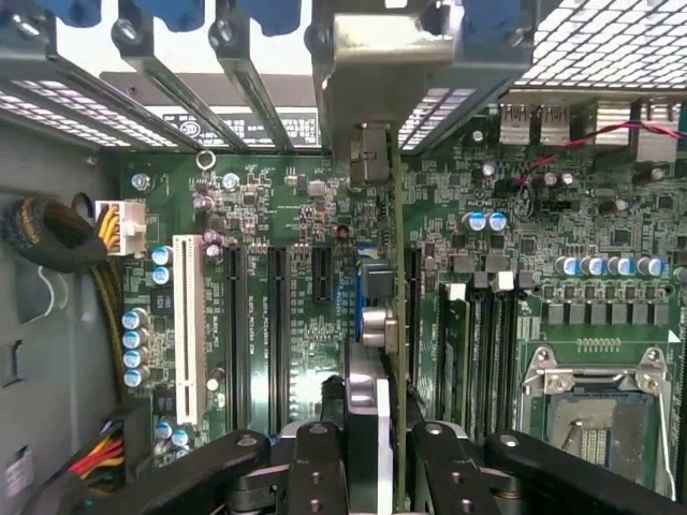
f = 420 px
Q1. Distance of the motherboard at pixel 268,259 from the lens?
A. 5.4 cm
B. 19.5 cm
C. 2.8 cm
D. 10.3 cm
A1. B.

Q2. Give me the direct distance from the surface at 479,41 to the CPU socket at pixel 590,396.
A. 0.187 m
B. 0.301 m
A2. A.

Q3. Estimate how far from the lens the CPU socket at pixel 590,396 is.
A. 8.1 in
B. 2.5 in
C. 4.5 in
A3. A.

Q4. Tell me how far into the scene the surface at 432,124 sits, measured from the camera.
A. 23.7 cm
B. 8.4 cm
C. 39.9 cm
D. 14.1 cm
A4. D.

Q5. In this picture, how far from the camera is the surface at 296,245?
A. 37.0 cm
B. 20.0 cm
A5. B.

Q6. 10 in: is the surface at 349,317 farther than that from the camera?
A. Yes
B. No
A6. B.

